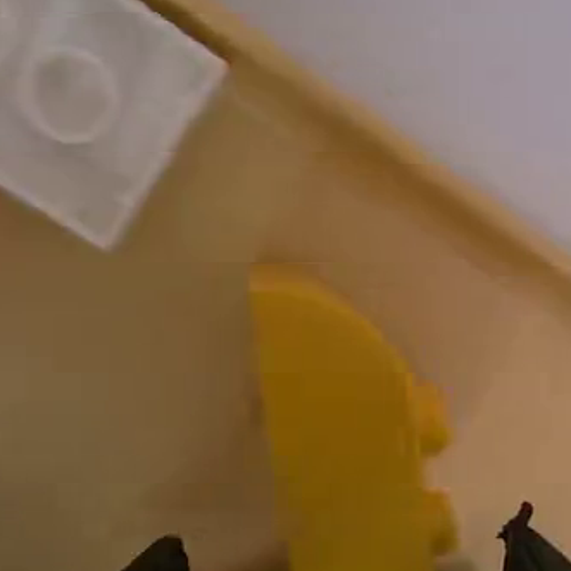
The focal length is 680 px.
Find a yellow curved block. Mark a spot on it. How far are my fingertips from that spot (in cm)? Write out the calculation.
Where the fingertips would meet: pixel (347, 568), depth ≈ 9.5 cm
Yellow curved block: pixel (347, 420), depth ≈ 8.9 cm
Ahead = object depth − fingertip depth = 8.9 − 9.5 = -0.6 cm
Right of the fingertips ≈ 0.0 cm
Down from the fingertips ≈ -2.2 cm
Straight-line distance = √(ahead² + right² + down²) = √((-0.6)² + 0.0² + (-2.2)²) = 2.3 cm
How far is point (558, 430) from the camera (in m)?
0.126
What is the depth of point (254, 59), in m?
0.101
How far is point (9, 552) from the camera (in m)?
0.117
